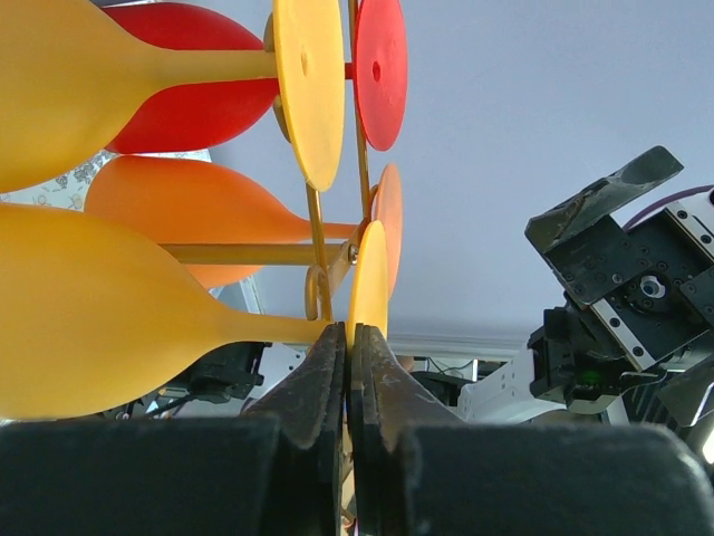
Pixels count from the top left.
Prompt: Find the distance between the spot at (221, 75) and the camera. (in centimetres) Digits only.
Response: 15.5

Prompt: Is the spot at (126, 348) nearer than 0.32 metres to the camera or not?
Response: Yep

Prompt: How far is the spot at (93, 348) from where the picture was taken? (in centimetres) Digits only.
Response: 15.0

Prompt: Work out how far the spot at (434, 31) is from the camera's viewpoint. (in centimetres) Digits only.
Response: 61.0

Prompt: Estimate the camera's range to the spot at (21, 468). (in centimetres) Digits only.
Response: 3.1

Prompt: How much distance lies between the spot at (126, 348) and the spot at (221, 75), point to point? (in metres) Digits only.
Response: 0.093

